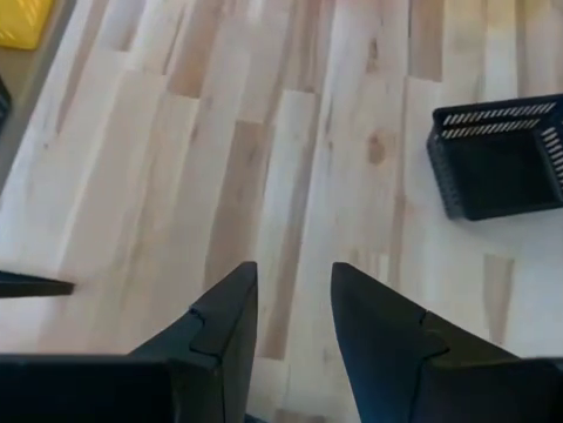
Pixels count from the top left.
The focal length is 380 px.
Does the black basket near (520, 162) appear to the left or to the right of the yellow basket near (14, 18) in the frame?
=> Right.
If the robot picked up the yellow basket near (14, 18) and carried it to the black basket near (520, 162), would that object end up farther from the camera or closer to it than where it started?
=> Farther.
For the gripper to reach the yellow basket near (14, 18), is the correct image-space direction down or up?
=> Up.
Which direction on screen, down or up, brings the yellow basket near (14, 18) to the black basket near (520, 162)?
=> Down.
